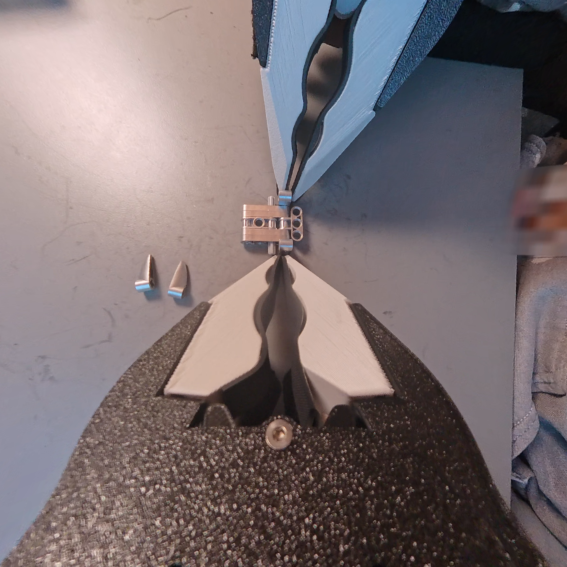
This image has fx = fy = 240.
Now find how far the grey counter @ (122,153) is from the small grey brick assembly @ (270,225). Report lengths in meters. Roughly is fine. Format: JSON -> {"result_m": 0.11}
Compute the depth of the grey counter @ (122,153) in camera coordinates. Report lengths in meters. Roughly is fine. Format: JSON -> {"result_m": 0.16}
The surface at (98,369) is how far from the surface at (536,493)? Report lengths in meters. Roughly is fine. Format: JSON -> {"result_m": 0.31}
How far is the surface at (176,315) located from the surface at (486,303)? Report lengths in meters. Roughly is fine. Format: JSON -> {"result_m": 0.21}
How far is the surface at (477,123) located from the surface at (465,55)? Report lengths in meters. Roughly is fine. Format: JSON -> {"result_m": 0.06}
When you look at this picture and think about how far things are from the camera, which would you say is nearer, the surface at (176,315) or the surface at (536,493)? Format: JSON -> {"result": "surface at (176,315)"}
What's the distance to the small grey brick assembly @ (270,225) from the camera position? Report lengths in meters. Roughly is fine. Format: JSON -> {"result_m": 0.15}
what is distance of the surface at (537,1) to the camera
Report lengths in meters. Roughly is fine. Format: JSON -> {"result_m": 0.18}
